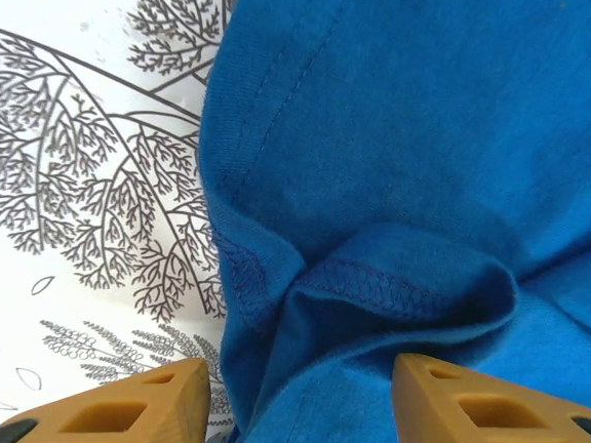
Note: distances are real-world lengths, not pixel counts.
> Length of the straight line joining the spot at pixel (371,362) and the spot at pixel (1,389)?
10.0 centimeters
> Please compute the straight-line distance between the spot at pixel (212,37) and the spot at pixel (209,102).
1.2 centimeters
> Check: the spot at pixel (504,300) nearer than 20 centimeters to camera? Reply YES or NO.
YES
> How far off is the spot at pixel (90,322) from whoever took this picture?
10.2 centimeters
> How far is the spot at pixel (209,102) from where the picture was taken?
7.8 centimeters
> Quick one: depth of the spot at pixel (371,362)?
9.5 centimeters
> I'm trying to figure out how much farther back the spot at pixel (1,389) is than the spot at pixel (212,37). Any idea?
3.2 centimeters
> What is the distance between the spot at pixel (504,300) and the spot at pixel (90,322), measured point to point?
10.0 centimeters
